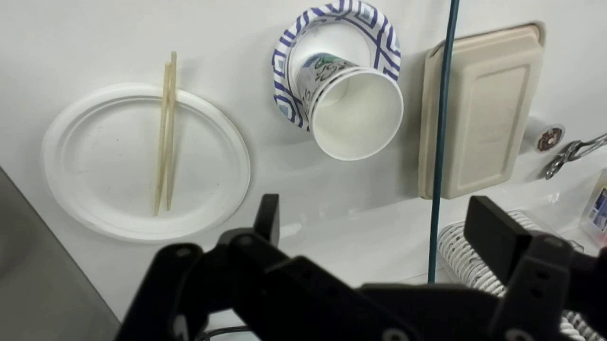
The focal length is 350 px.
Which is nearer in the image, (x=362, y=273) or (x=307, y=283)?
(x=307, y=283)

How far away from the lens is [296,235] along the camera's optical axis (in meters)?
0.56

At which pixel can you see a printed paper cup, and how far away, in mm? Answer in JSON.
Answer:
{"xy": [357, 116], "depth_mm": 392}

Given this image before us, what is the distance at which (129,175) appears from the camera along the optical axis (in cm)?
42.6

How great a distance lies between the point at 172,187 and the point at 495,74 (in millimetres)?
413

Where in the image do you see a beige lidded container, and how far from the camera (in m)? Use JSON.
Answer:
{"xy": [488, 113], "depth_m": 0.425}

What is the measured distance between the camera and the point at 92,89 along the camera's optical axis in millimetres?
364

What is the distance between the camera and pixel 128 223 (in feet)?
1.50

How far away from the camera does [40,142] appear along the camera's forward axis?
0.38 meters

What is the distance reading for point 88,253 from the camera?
0.48 metres

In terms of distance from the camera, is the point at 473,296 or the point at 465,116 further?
the point at 465,116

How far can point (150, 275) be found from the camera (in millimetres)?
96

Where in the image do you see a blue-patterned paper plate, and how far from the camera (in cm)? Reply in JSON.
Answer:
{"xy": [389, 42], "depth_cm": 38.3}

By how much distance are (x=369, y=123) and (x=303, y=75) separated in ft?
0.29

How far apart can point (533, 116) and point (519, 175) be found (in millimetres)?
125

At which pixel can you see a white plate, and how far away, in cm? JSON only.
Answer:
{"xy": [112, 156], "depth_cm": 40.8}

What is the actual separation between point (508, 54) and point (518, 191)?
1.111 feet

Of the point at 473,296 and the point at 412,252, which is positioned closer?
the point at 473,296

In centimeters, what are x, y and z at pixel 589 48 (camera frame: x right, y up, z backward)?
(40.0, 17.5, -49.3)

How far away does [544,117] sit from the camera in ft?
1.79

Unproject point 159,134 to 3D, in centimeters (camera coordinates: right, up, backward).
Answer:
(-17.0, 4.3, -40.2)

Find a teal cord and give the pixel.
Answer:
(440, 128)
